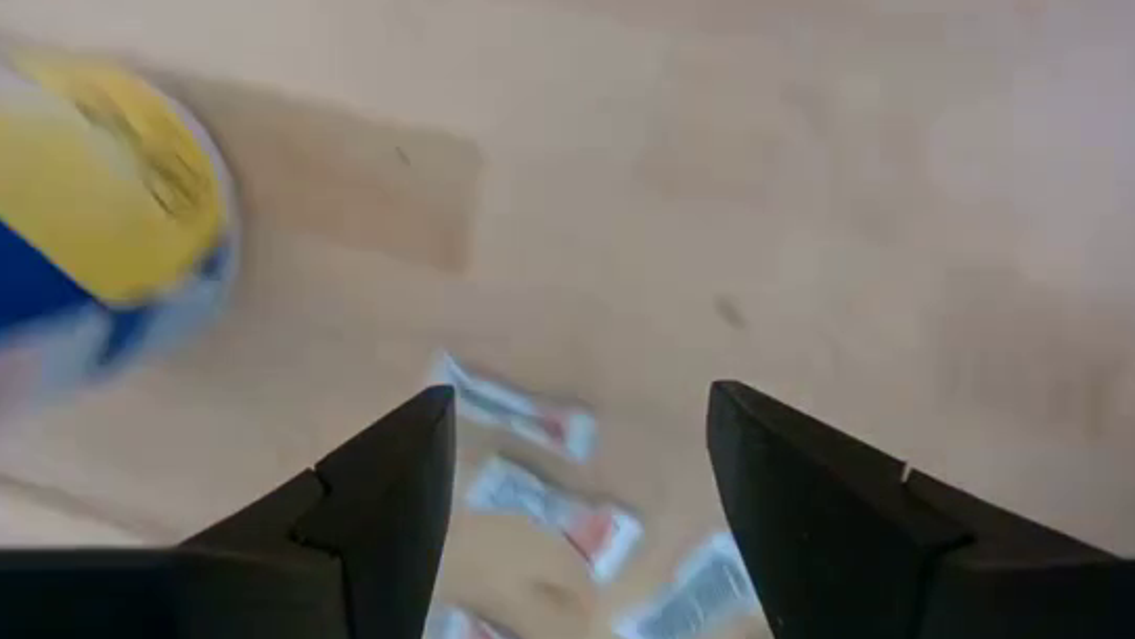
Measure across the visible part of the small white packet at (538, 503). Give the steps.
Actual span ≈ 6.3 cm
Edge pixels: (482, 470), (626, 555)
Span in the image = √((626 - 482)² + (555 - 470)²) = 167 px
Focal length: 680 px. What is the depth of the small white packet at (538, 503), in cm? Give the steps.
Depth = focal length · actual span / span in the image = 680 · 6.3 / 167 = 25.7 cm
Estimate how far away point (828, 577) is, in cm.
7.2
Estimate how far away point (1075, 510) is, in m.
0.228
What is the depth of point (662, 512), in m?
0.250
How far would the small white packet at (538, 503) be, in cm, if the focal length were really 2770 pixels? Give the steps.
Depth = focal length · actual span / span in the image = 2770 · 6.3 / 167 = 104.5 cm
